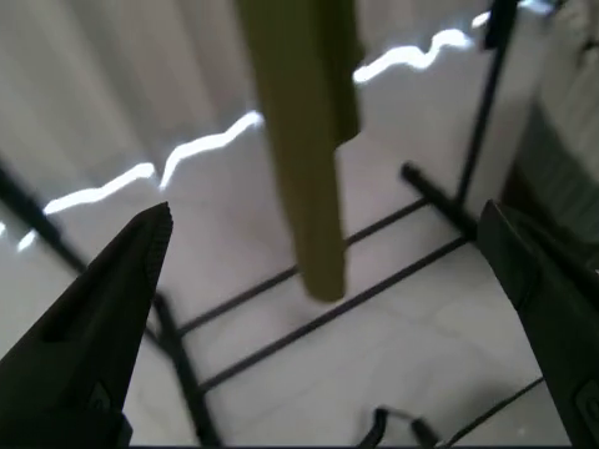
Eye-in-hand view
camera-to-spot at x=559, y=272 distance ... 6.7 in.
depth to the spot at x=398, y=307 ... 33.5 in.
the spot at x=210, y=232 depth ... 40.5 in.
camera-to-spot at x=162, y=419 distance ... 29.7 in.
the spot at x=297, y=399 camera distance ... 29.6 in.
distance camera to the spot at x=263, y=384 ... 30.5 in.
